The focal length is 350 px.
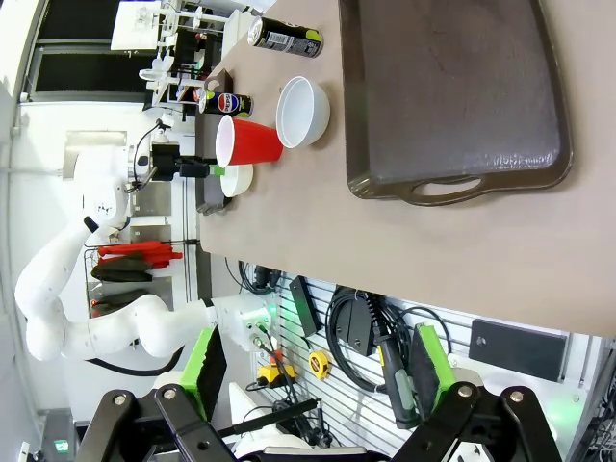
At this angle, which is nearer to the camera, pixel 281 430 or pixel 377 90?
pixel 377 90

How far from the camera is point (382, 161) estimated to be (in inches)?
16.93

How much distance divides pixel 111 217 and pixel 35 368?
4.46 meters

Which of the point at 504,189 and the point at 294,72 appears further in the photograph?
the point at 294,72

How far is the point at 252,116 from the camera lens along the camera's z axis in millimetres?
764

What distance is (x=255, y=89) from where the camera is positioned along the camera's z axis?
2.452ft

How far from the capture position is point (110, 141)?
3.99m

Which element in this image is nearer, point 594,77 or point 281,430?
point 594,77

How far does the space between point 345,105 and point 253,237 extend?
0.42 meters

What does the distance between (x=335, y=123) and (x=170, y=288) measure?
4357mm

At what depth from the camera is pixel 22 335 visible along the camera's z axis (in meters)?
3.17

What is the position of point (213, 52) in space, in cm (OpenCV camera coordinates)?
(-110.0, -205.3, 338.4)

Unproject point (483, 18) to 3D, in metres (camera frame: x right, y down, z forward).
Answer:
(0.177, -0.227, 0.281)

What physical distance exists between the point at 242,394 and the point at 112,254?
3.41 m

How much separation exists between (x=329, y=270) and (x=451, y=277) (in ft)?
0.74

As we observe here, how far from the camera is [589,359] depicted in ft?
1.06

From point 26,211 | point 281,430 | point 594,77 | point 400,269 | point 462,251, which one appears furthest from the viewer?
point 26,211

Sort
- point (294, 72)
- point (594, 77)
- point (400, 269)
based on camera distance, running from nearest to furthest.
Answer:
point (594, 77) < point (400, 269) < point (294, 72)

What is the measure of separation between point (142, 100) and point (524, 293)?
17.073ft

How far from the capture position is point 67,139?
3.69m

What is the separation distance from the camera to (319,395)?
2.812 ft

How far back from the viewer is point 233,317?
0.99m

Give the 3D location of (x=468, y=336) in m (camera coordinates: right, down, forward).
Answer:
(0.238, 0.150, 0.485)
